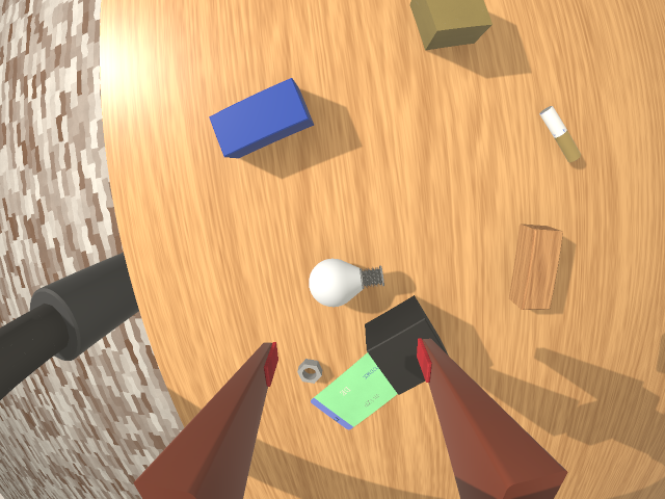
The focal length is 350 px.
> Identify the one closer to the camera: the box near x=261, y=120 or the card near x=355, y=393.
the box
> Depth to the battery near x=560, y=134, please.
0.239 metres
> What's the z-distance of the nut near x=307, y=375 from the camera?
0.308 metres
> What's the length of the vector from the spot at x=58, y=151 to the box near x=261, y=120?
1.514 metres
